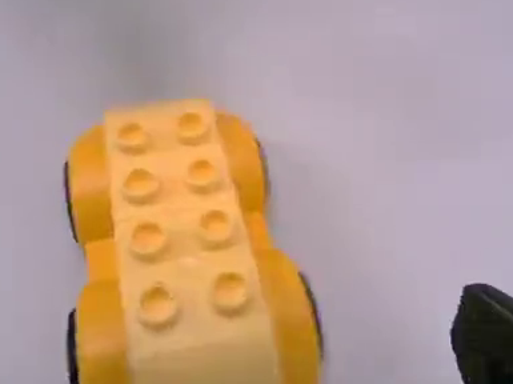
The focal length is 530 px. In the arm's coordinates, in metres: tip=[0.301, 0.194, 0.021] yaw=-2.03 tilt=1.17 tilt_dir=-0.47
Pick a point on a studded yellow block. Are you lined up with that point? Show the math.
Studded yellow block: at (208, 356)
Where the gripper would land, going straight down: (206, 359)
Offset right in the picture ~ 0.001 m
Offset up in the picture ~ 0.000 m
Picture right, in the arm's axes = (cos(yaw), sin(yaw)) = (cos(-2.03), sin(-2.03)) = (-0.443, -0.896)
Picture up, in the arm's axes = (-sin(yaw), cos(yaw)) = (0.896, -0.443)
Move = offset right * picture right + offset up * picture up = 0.001 * (-0.443, -0.896) + 0.000 * (0.896, -0.443) = (0.000, -0.001) m
Goal = tip + move = (0.301, 0.194) + (0.000, -0.001) = (0.301, 0.193) m
Distance to move = sqrt(0.000**2 + (-0.001)**2) = 0.001 m
Lined up (within 0.02 m)? 0.001 < 0.02, so yes
